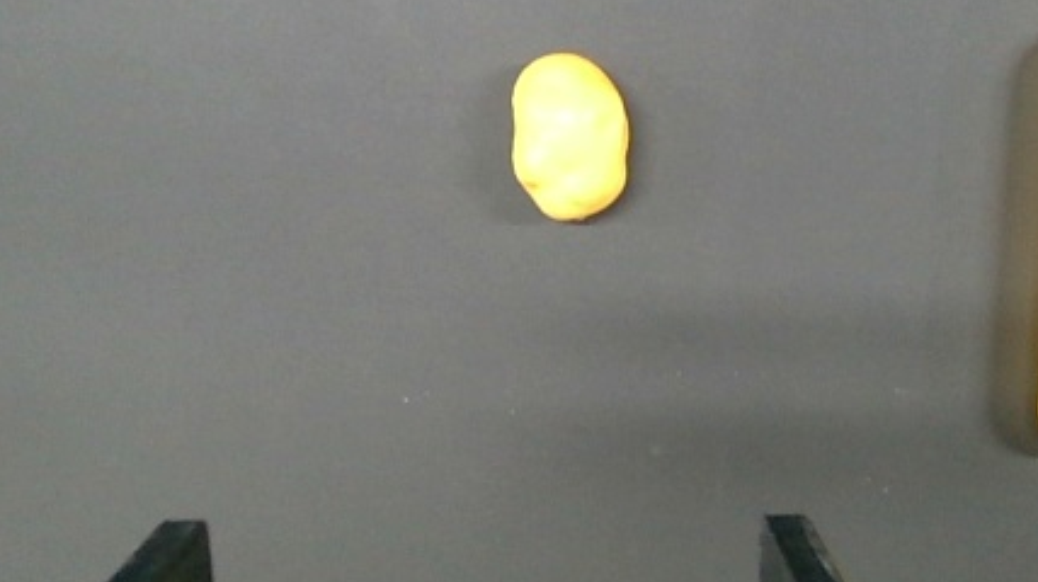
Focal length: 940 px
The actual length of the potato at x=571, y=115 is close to 92 mm.
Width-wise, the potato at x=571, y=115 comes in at 62 mm.
